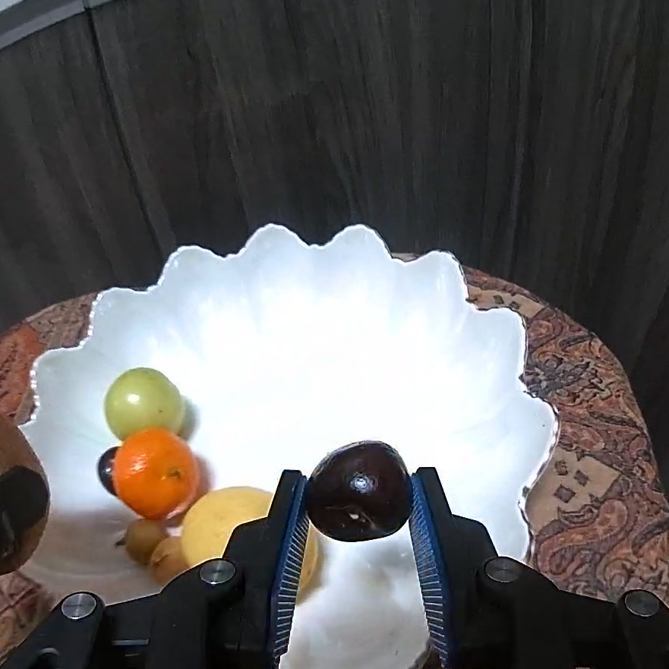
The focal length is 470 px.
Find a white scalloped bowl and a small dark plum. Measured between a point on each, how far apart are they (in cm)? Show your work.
White scalloped bowl: pixel (293, 348), depth ~ 30.7 cm
Small dark plum: pixel (356, 496), depth ~ 10.9 cm
Offset in the image plane ~ 5.8 cm
Depth offset = 30.7 - 10.9 = 19.8 cm
Straight-line distance = sqrt(offset in the image plane**2 + depth offset**2) = sqrt(5.8**2 + 19.8**2) = 20.6 cm
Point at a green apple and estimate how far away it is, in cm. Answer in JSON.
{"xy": [141, 400], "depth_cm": 23.9}
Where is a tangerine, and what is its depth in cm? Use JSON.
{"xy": [153, 462], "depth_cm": 21.1}
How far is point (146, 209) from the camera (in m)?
0.461
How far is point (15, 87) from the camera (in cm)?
31.4
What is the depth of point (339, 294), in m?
0.302
